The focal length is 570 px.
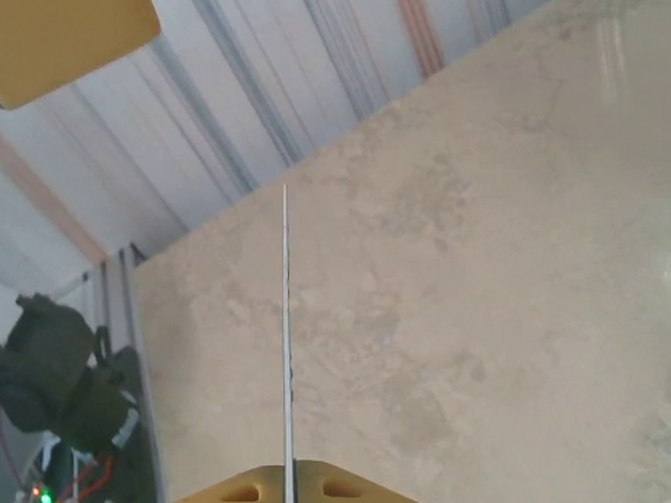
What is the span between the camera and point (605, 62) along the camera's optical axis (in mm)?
600

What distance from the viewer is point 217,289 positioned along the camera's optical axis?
60.2 centimetres

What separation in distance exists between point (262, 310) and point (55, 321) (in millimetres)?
189

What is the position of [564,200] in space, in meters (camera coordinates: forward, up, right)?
(0.487, 0.041, 0.187)

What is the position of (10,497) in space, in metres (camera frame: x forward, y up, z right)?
(0.501, -0.233, -0.308)

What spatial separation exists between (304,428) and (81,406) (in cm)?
18.5

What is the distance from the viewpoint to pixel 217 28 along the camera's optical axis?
0.67m

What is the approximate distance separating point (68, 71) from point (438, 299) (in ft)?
1.29

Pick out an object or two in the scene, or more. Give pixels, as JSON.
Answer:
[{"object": "card", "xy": [287, 347]}]

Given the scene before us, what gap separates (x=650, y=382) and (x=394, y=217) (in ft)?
0.90

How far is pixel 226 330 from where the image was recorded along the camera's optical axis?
547 millimetres

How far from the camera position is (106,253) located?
761mm

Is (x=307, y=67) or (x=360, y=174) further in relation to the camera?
(x=307, y=67)

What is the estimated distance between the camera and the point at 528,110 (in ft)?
1.96

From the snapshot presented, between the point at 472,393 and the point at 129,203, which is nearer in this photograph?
the point at 472,393

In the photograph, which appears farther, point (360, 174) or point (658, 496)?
point (360, 174)

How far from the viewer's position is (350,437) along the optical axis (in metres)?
0.40

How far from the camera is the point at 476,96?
0.66 meters
